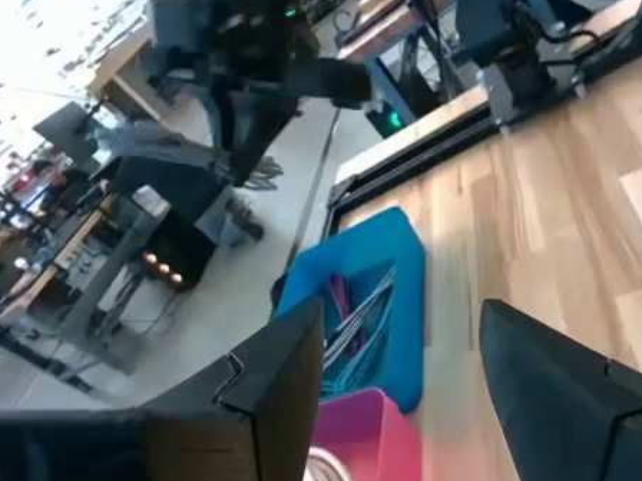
<question>Assess if the surface at <252, 400> is at a larger distance from the camera than the surface at <96, 347>. Reply YES or NO.</question>
<answer>NO.</answer>
<question>Work out how far the surface at <429, 241> is from the camera's viewpoint. Don't use digits.</question>
<answer>Two feet.</answer>
<question>Less than 3 feet between the lens and the surface at <341, 370>? Reply YES or NO.</question>
<answer>YES.</answer>
<question>How far from the surface at <341, 370> is the surface at <25, 380>? Don't use digits.</question>
<answer>Fifteen feet.</answer>
<question>Determine whether the surface at <25, 380> is positioned at a distance of less than 6 feet from the camera. Reply YES or NO.</question>
<answer>NO.</answer>
<question>what is distance of the surface at <72, 357> to the camera
Don't use digits.</question>
<answer>Twelve feet.</answer>
